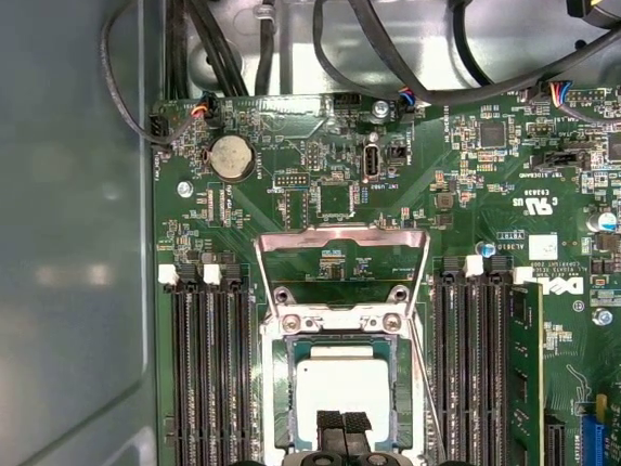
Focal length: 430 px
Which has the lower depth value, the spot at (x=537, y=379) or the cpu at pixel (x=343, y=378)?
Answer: The spot at (x=537, y=379)
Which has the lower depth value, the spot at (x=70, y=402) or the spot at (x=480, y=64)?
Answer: The spot at (x=70, y=402)
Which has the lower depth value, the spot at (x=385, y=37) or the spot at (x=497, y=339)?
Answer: The spot at (x=385, y=37)
